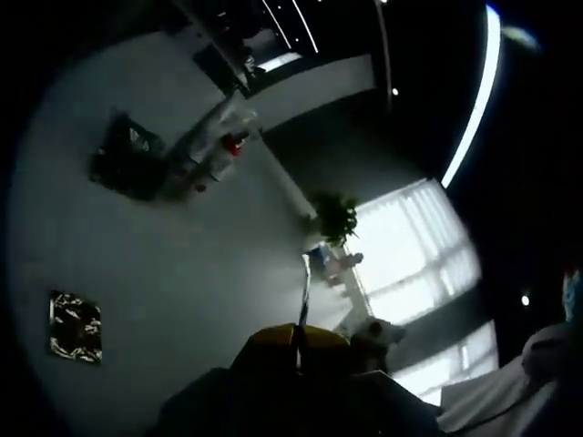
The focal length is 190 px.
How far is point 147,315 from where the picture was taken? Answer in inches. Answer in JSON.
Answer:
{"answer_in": 6}
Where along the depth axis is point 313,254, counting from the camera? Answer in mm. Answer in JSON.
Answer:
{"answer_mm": 1012}
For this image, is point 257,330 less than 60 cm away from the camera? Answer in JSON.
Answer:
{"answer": true}
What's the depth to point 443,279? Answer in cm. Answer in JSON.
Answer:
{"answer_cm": 192}
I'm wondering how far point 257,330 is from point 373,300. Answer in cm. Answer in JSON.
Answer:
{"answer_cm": 213}
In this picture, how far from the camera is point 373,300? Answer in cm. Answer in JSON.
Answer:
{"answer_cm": 215}
